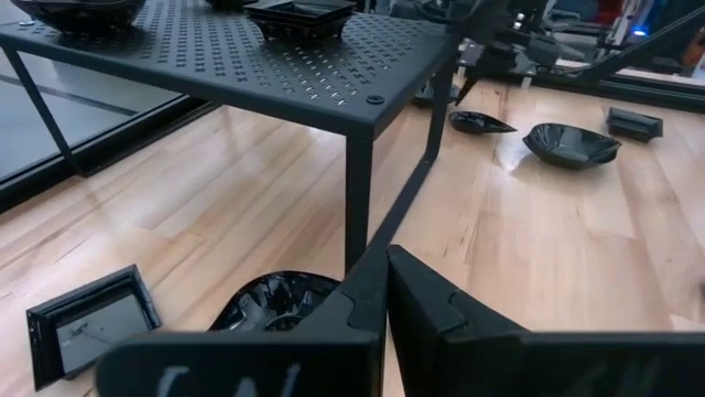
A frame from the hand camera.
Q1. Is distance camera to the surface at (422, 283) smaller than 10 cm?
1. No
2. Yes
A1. 2

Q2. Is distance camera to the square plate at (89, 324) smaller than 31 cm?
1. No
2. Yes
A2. 2

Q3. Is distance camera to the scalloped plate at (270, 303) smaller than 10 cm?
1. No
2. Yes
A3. 1

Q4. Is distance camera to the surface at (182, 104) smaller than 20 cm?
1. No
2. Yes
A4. 1

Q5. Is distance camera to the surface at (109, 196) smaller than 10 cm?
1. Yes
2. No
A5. 2

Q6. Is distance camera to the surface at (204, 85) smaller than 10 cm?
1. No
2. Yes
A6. 1

